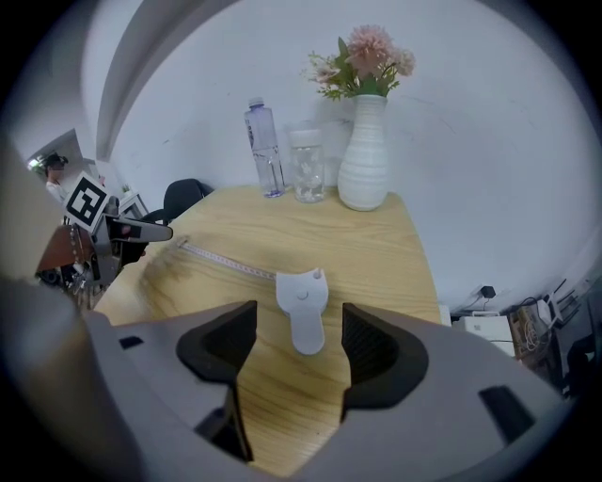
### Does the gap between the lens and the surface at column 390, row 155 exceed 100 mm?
Yep.

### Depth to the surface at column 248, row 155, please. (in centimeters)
38.4 cm or so.

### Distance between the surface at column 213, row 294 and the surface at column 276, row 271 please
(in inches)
My estimate is 3.6 in.

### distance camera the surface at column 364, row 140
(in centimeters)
Maybe 19.4 cm.

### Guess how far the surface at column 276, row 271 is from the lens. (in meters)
Roughly 0.187 m from the viewpoint.

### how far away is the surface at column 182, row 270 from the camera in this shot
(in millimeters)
Somewhere near 201 mm.

